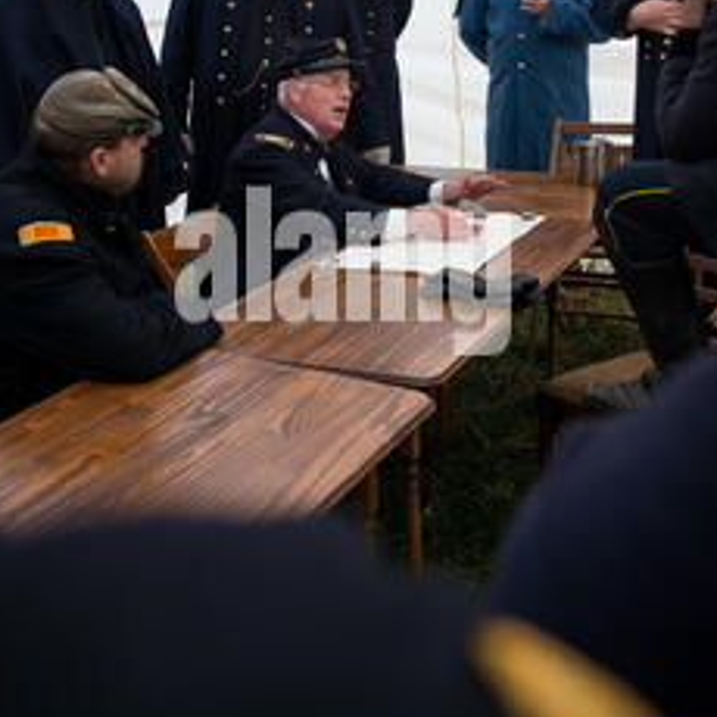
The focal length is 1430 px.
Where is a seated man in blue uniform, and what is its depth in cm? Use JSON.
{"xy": [706, 88], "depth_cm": 317.5}
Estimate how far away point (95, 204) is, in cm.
317.2
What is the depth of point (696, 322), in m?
3.574
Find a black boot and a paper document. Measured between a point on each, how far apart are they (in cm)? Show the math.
Black boot: pixel (656, 325), depth ≈ 359.6 cm
Paper document: pixel (441, 250), depth ≈ 360.4 cm
Gap in the image plane ≈ 57.2 cm
Depth gap = 360.4 − 359.6 = 0.8 cm
Distance = √(gap in the image plane² + depth gap²) = √(57.2² + 0.8²) = 57.2 cm
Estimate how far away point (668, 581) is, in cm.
129.7
